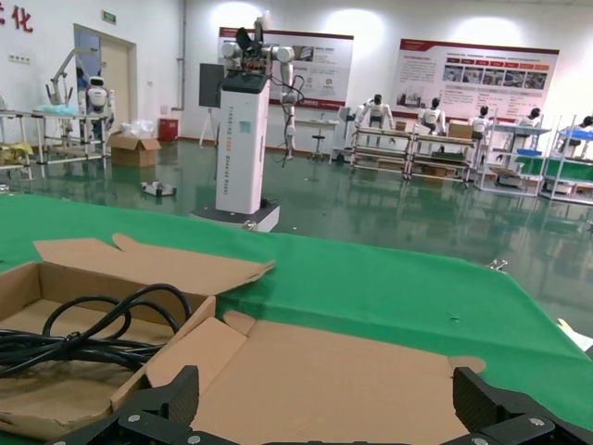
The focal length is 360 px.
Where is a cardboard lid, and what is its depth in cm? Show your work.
Pixel: (200, 273)
Edge pixels: (35, 242), (252, 281)
Apparent span = sqrt((252 - 35)**2 + (281 - 242)**2) = 220 px
Physical span ~ 31.3 cm
Depth = focal length * physical span / apparent span = 360 * 31.3 / 220 = 51.2 cm
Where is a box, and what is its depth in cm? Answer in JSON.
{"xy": [132, 152], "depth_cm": 510.0}
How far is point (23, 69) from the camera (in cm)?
470.0
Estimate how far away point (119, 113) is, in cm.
609.2
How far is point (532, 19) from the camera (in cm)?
581.7
